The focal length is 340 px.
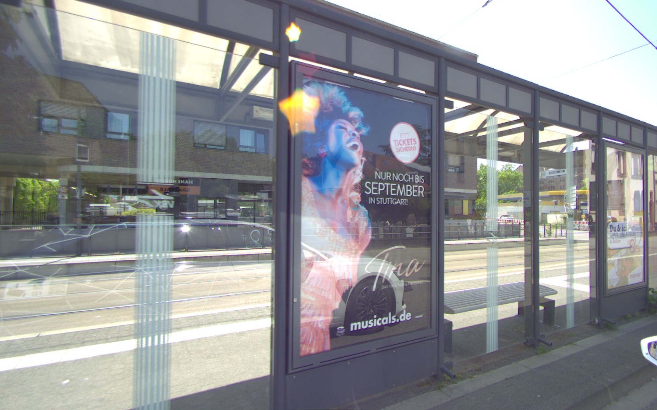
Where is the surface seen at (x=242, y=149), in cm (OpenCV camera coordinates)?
(-600, -379, 2282)

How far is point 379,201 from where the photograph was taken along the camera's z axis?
242cm

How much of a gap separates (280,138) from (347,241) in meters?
0.78

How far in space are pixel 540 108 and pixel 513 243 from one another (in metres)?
16.5

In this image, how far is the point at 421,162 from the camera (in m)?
2.66

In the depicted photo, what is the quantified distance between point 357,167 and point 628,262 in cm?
457

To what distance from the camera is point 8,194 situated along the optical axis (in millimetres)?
28860

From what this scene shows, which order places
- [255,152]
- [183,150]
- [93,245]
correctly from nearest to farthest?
[93,245] < [183,150] < [255,152]

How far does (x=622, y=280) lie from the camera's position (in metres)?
4.45

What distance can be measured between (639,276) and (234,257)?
9519 mm

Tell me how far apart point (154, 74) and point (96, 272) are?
30.0ft

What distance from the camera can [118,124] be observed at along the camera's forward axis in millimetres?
1561

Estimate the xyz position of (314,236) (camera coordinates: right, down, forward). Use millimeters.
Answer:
(-106, 182, 2166)

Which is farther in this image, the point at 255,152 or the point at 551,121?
the point at 255,152

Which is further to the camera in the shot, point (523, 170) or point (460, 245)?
point (460, 245)

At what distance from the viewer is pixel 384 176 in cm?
243

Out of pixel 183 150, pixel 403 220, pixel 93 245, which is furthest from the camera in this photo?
pixel 183 150

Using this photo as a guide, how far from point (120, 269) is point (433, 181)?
9.41 meters

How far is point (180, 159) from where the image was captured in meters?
20.8

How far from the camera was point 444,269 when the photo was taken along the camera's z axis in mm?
9822

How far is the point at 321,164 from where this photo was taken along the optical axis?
2220mm

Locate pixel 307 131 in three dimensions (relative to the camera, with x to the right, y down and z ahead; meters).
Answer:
(-0.15, -0.47, 2.15)

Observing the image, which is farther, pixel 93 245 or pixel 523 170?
pixel 93 245
